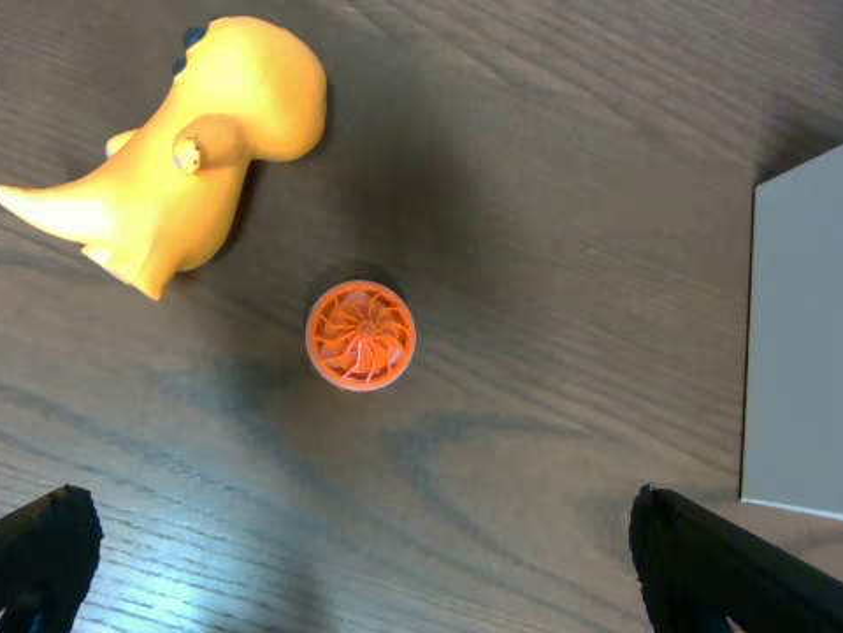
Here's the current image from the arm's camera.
(1) Putting the orange toy @ x=146, y=210 and the orange disc @ x=360, y=336 in a lunchbox without changing their sideways order in the image, on which side does the orange toy @ x=146, y=210 end up: left or right?
Solution: left
(2) Seen from the camera, does reaching the orange toy @ x=146, y=210 from its right put the hand between the orange disc @ x=360, y=336 and the orange toy @ x=146, y=210?
Solution: yes
